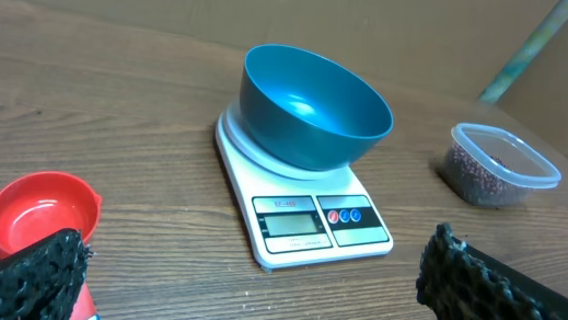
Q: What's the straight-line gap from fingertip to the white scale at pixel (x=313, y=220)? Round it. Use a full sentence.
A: The gap from the gripper tips to the white scale at pixel (x=313, y=220) is around 25 cm.
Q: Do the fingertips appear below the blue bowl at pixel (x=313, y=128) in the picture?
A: Yes.
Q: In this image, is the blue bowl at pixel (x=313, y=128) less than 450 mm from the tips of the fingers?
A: yes
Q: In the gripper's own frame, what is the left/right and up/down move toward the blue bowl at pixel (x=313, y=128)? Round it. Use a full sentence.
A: In the end effector's frame, pointing the fingers straight at the blue bowl at pixel (x=313, y=128) calls for a shift of 5 cm to the right and 7 cm down.
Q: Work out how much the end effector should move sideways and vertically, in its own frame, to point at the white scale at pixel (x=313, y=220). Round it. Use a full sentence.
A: The in-plane displacement from the gripper axis to the white scale at pixel (x=313, y=220) amounts to 5 cm to the right and 16 cm down.
